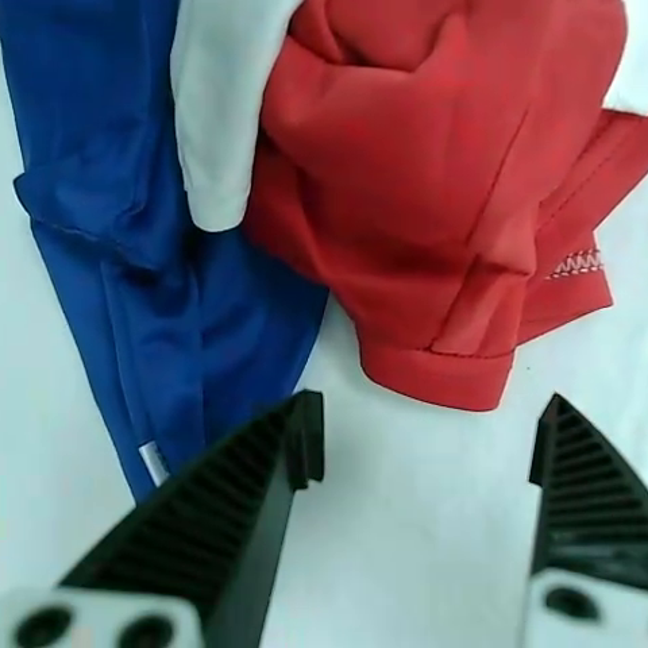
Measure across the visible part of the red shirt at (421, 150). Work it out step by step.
True span ≈ 9.9 cm
Endpoints: (273, 71), (594, 242)
Apparent span = √((594 − 273)² + (242 − 71)²) = 364 px
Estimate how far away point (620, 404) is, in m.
0.182
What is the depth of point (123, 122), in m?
0.189
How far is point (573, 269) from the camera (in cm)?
17.4
